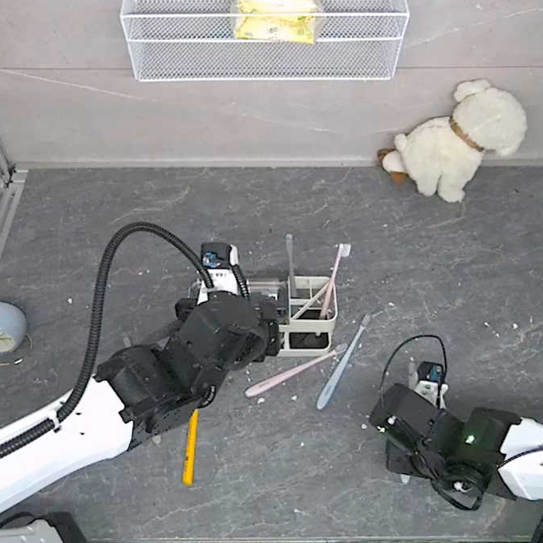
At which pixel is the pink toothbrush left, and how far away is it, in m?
(260, 386), 0.917 m
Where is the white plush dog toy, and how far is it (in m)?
(443, 155), 1.113 m
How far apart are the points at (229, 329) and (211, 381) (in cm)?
6.6
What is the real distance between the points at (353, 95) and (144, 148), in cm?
45.0
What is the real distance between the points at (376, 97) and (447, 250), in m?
0.323
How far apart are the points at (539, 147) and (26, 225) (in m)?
1.079
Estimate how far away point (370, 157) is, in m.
1.254
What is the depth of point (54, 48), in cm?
105.3
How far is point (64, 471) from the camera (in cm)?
50.2
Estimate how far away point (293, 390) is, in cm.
92.5
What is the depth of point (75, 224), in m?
1.144
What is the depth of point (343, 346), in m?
0.963
